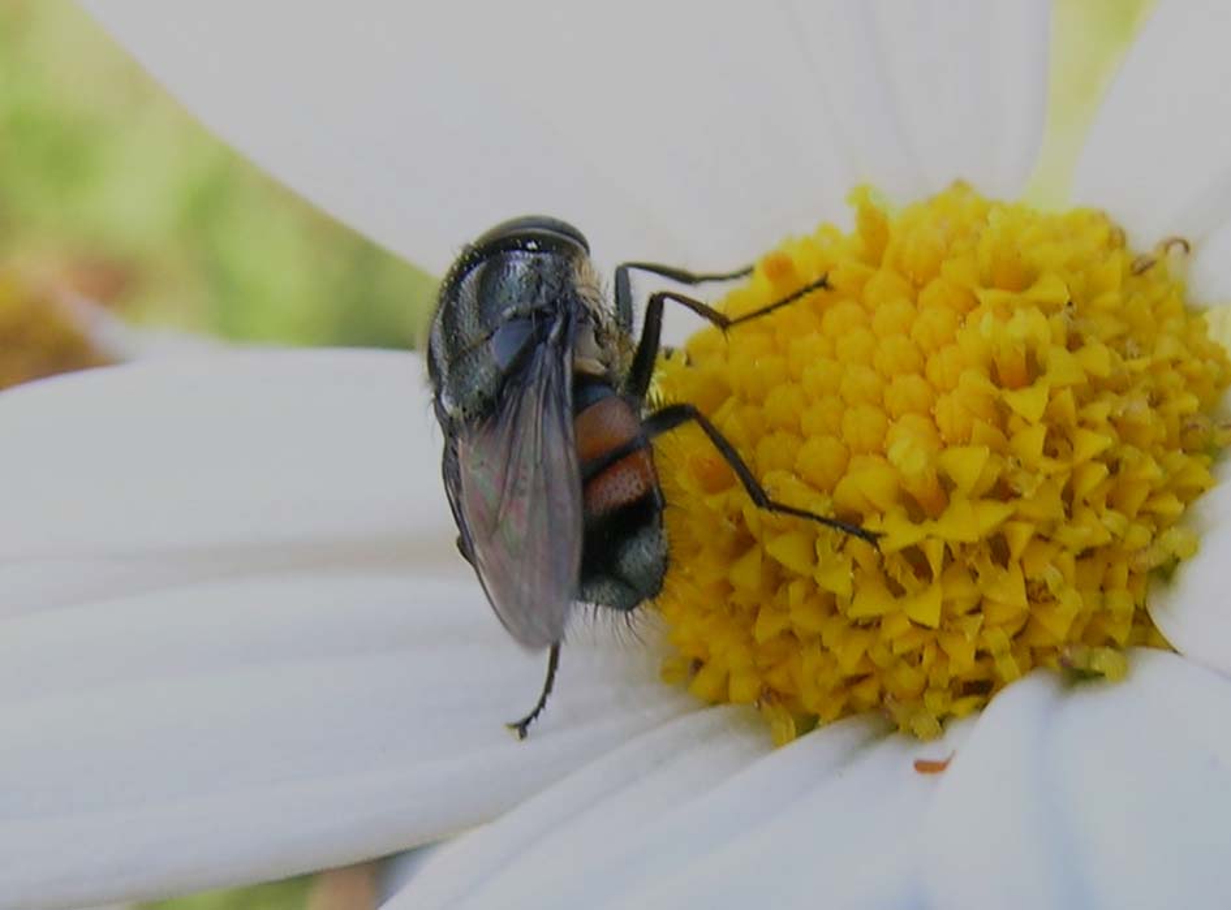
From the viewpoint of this photo, the black fly at (560, 427) is 55 mm away.
